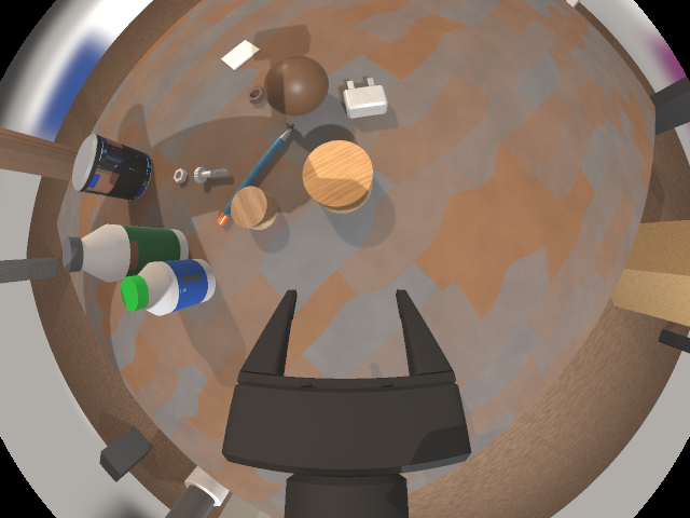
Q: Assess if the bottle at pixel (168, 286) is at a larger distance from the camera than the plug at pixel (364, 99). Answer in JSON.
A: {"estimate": false}
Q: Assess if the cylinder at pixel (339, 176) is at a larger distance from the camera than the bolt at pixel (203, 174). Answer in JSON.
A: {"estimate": false}
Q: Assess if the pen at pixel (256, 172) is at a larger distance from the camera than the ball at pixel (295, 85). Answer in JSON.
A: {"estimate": true}
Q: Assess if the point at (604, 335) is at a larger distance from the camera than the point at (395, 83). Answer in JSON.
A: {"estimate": true}
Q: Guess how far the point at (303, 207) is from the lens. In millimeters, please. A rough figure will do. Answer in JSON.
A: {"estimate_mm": 235}
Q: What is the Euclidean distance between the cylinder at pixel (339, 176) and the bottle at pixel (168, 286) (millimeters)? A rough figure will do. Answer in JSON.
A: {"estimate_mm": 179}
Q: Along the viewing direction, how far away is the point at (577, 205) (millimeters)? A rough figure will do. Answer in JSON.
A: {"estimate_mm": 202}
